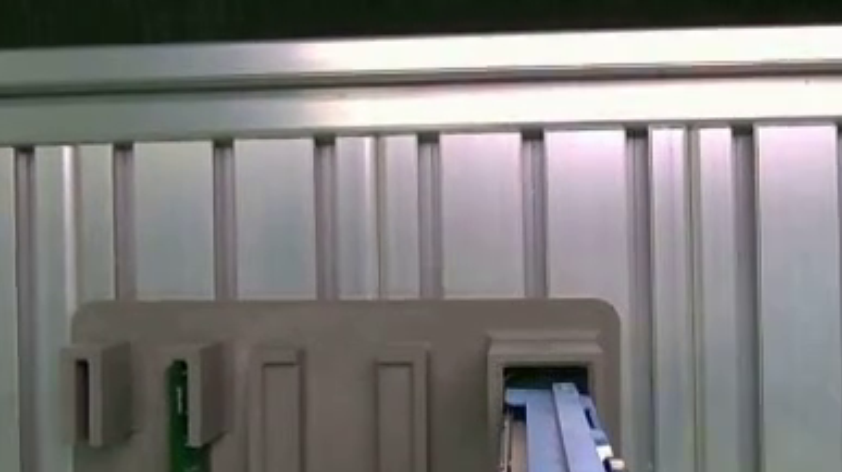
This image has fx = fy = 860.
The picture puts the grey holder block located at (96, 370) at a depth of 0.300 m.
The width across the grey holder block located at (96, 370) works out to 0.023 m.
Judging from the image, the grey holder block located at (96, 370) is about 0.035 m long.
